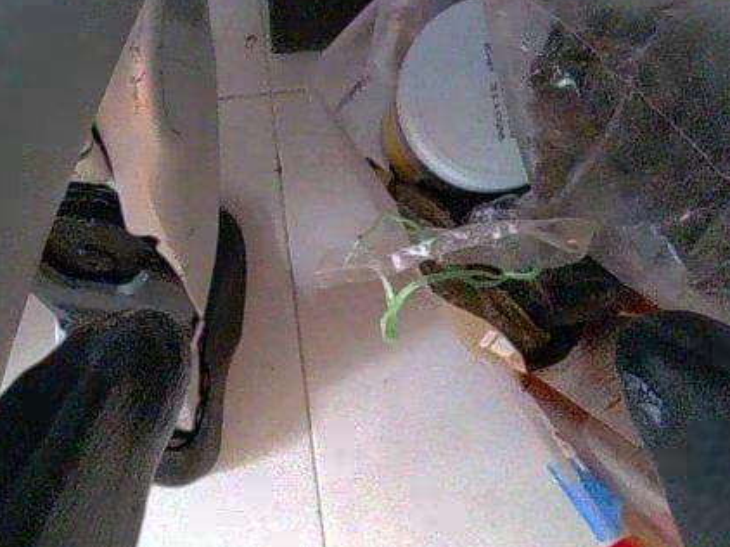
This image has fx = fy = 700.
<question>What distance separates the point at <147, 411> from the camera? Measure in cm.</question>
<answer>Approximately 8.7 cm</answer>
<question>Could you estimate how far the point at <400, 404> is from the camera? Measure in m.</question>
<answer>Approximately 0.522 m</answer>
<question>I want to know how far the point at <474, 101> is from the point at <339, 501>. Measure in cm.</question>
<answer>Approximately 35.2 cm</answer>
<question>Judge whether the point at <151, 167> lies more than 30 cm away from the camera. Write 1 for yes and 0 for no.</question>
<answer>0</answer>
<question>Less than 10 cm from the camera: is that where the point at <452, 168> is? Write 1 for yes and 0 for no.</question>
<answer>0</answer>
